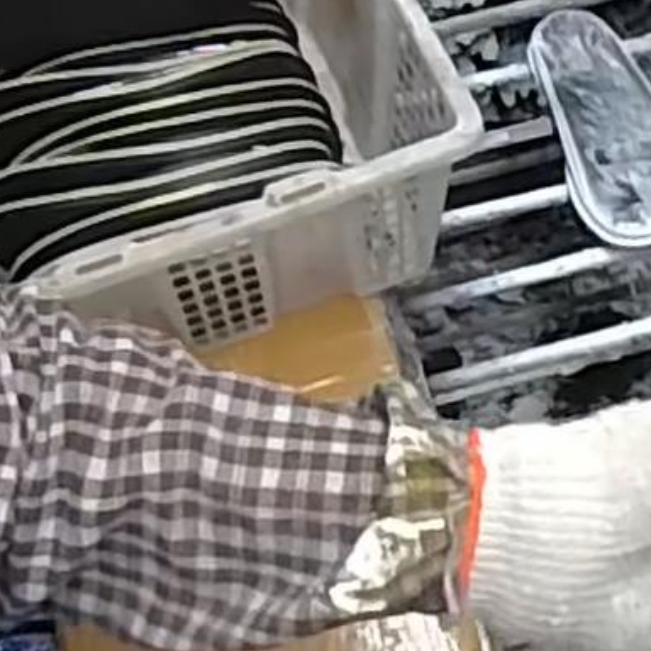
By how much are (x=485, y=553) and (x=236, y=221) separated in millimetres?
307

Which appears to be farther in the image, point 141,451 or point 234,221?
point 234,221

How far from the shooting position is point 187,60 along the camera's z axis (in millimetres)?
852

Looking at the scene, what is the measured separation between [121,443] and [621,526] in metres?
0.182

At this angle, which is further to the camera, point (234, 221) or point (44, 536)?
point (234, 221)

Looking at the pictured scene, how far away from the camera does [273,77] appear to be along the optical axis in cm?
85.2

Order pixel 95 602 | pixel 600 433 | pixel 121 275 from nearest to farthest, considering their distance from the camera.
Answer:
pixel 600 433 → pixel 95 602 → pixel 121 275

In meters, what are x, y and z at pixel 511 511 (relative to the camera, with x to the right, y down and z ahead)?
(0.064, 0.063, 0.427)

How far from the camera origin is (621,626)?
43.6 cm

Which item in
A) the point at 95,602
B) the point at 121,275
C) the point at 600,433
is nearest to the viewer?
the point at 600,433

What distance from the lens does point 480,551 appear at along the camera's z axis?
432 mm

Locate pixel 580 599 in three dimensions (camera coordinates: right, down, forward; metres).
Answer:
(0.088, 0.094, 0.428)

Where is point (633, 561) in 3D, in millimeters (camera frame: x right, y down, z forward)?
(108, 83, 435)

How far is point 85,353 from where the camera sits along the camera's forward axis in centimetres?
47.4

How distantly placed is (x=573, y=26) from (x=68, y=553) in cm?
68.4

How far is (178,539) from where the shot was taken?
1.522 feet

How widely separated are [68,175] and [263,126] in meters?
0.135

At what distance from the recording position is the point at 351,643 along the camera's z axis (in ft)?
2.369

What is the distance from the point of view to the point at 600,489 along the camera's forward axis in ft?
1.379

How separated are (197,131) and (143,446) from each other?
409mm

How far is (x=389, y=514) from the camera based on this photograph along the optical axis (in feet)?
1.396

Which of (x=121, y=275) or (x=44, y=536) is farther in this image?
(x=121, y=275)

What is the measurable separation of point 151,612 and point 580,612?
0.163m
